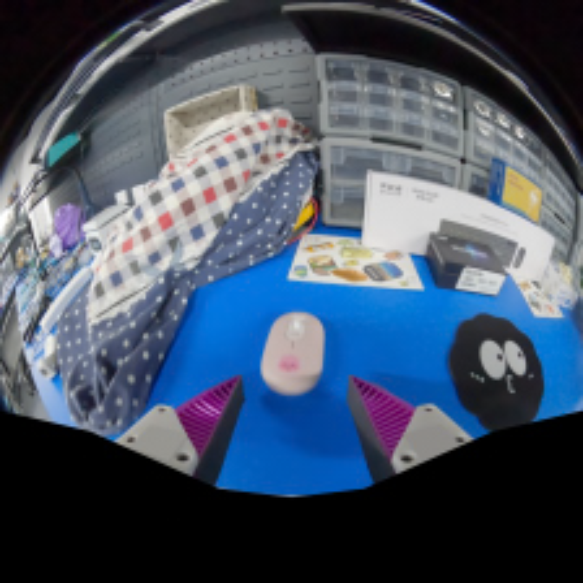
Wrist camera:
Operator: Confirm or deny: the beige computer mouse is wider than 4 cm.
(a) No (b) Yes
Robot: (b) Yes
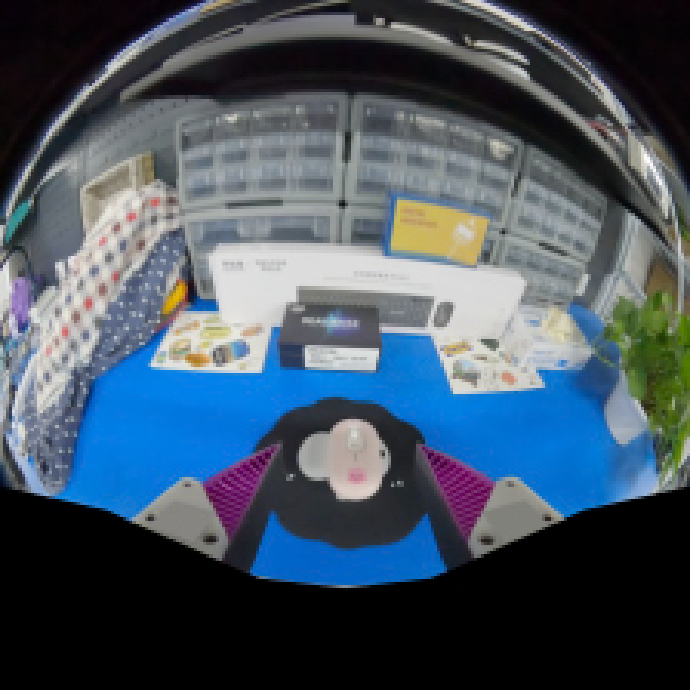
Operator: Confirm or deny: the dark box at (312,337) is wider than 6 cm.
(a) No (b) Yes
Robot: (b) Yes
